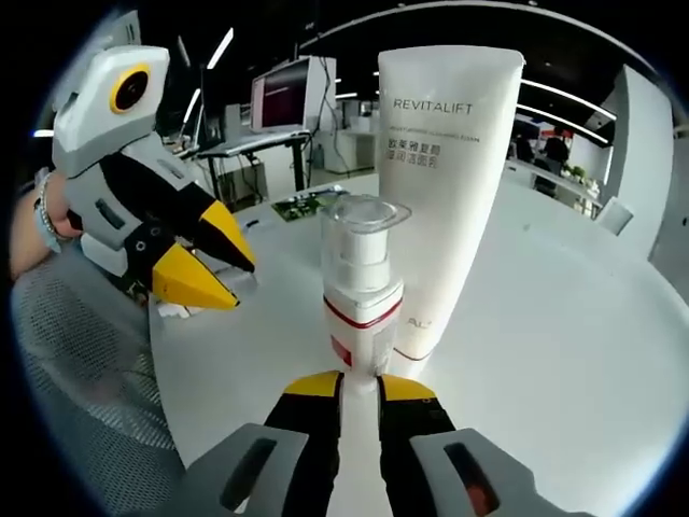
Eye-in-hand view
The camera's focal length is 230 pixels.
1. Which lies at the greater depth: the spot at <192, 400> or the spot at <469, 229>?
The spot at <192, 400>.
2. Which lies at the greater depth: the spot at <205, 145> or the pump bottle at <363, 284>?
The spot at <205, 145>.
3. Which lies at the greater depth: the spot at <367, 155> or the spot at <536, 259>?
The spot at <367, 155>.
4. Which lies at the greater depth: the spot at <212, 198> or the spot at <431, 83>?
The spot at <212, 198>.
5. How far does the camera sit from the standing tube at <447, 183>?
Approximately 7.1 centimeters.
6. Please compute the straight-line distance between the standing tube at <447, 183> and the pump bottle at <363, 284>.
Approximately 4.6 centimeters.
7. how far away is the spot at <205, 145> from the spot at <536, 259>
Approximately 93.9 centimeters.
